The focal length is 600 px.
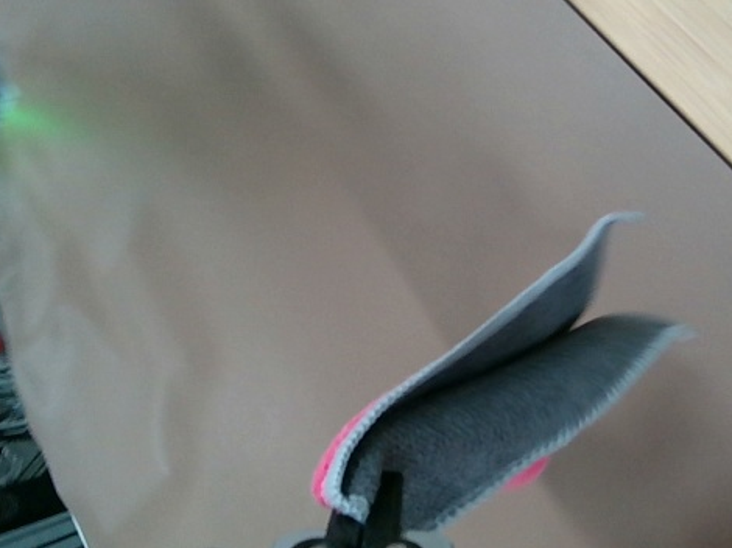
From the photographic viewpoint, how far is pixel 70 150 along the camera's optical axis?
800 mm

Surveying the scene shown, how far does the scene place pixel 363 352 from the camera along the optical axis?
555 mm

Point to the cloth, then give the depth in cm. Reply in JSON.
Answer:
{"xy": [536, 397], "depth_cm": 18.0}

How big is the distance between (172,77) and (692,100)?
0.536m

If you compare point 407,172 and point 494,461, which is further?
point 407,172

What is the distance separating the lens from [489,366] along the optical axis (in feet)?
0.615

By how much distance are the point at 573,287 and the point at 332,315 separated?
1.283 feet

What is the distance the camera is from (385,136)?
0.536 meters

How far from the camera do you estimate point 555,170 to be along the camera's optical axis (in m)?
0.452

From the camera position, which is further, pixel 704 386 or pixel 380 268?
pixel 380 268

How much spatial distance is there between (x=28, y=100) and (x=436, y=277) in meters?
0.659

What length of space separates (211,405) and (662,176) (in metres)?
0.505

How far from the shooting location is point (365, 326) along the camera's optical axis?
0.553 meters

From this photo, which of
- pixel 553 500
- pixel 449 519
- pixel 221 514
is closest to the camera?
pixel 449 519

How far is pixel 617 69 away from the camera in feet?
1.393

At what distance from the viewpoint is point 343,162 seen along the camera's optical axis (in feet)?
1.845

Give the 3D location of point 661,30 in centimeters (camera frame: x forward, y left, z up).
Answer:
(39.8, -20.2, 16.7)

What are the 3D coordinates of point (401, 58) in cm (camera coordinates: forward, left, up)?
(52.5, -3.1, 18.7)
